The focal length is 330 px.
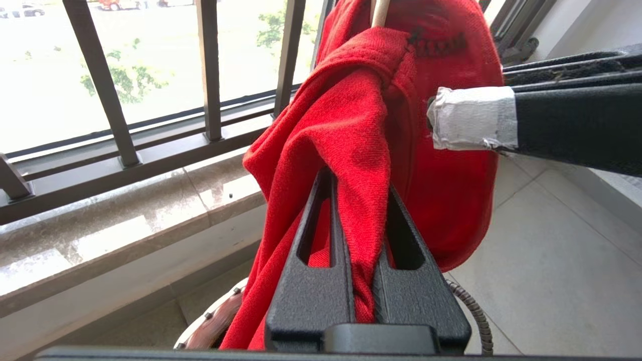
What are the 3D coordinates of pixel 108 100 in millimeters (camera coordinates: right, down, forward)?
(-252, -102, 384)

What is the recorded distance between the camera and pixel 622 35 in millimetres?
1035

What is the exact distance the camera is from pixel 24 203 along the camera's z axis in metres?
0.41

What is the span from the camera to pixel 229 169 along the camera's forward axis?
580 mm

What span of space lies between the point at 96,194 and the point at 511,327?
92.8 centimetres

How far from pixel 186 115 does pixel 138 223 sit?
20.3 cm

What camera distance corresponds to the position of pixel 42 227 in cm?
45.0

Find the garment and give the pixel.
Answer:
(346, 126)

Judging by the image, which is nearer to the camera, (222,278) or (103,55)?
(103,55)

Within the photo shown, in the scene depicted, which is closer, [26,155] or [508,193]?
[26,155]

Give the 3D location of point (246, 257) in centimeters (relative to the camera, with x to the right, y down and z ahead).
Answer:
(-17.4, 16.9, 76.0)

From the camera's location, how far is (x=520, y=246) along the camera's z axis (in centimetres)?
98.7

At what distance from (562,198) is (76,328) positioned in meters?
1.46

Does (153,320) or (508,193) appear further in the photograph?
(508,193)

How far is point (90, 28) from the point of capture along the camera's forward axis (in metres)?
0.32

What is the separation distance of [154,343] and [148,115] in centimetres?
44.3

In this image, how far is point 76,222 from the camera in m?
0.47

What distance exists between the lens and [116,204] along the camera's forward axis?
0.49m
